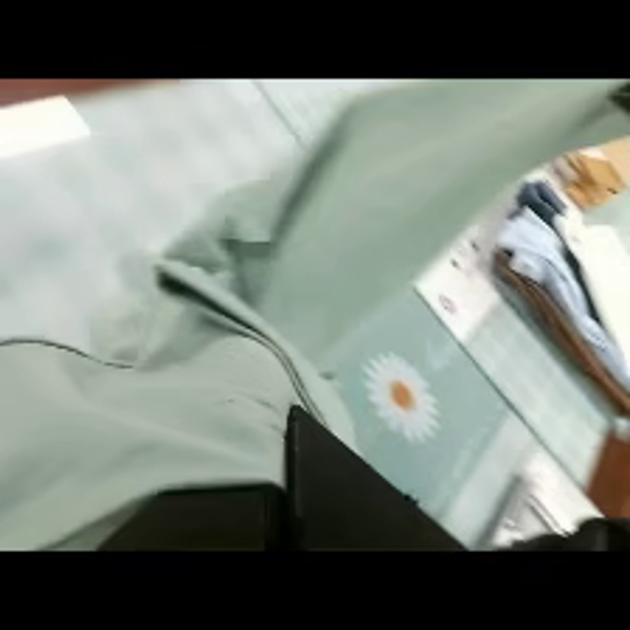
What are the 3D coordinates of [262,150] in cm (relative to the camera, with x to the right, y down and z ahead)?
(-4.2, -24.2, 93.2)

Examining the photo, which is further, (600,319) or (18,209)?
(600,319)

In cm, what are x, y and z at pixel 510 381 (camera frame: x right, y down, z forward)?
(32.3, 8.2, 100.8)

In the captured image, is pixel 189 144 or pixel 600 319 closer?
pixel 189 144

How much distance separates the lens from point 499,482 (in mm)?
880

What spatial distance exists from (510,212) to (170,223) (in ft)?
2.490

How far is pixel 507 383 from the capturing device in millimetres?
1000

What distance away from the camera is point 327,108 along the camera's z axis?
42.79 inches

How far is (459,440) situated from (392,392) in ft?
0.378

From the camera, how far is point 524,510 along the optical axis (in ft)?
2.870

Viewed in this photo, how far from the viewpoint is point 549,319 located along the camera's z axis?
3.727ft

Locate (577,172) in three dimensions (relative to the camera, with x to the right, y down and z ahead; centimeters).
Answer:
(61.7, -33.3, 146.6)

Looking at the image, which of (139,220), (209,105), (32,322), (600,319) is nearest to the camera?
(32,322)

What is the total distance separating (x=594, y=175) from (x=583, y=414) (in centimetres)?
63.2

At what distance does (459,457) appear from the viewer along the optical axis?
86.3 centimetres

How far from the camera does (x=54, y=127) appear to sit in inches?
29.05

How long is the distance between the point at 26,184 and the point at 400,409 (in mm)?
501

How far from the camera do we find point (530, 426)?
38.55 inches

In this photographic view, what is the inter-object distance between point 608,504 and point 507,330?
0.966 feet

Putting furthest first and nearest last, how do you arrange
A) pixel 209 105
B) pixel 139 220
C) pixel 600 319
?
pixel 600 319
pixel 209 105
pixel 139 220

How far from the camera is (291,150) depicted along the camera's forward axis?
0.970 meters

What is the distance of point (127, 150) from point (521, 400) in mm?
652

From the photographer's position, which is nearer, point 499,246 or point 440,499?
point 440,499
